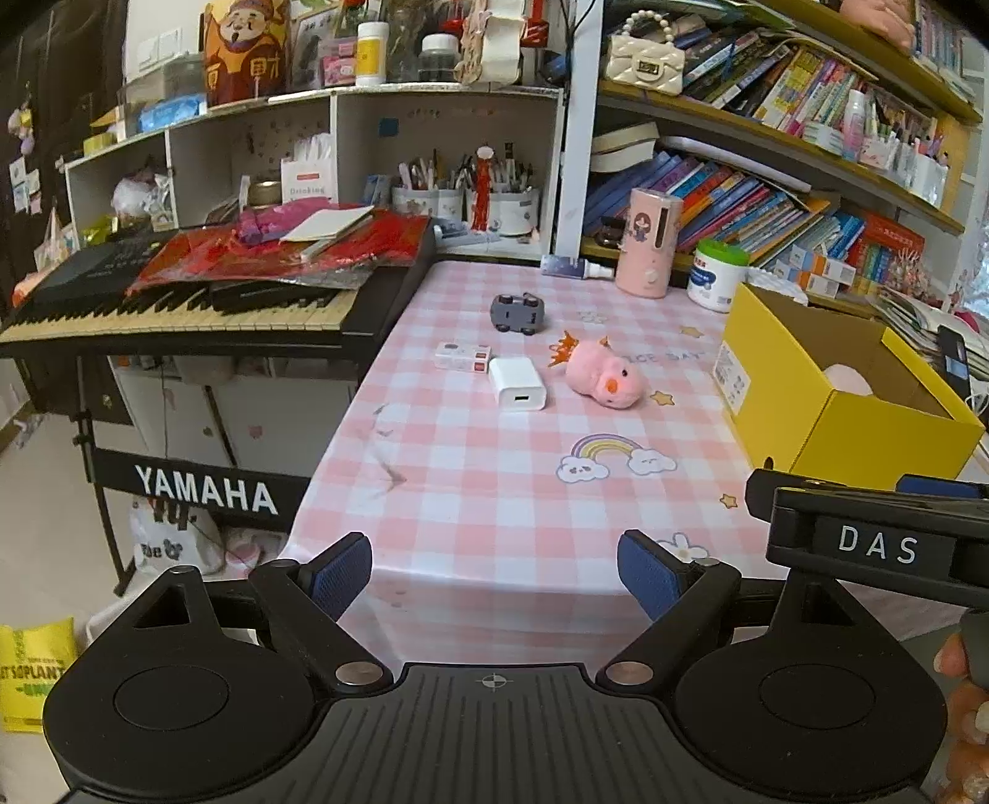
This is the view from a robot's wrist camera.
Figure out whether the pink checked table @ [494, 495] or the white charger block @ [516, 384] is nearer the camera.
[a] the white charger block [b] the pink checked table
[b]
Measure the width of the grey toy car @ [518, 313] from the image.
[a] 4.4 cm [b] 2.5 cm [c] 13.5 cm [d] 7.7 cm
[a]
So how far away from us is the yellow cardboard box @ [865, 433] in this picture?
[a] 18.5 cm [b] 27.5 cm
[b]
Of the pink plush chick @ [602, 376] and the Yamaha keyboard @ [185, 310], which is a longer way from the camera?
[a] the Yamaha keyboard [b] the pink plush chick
[a]
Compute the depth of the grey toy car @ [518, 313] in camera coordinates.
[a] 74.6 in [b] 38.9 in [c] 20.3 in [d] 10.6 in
[c]
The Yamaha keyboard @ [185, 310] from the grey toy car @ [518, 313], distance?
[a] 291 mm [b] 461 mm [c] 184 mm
[b]
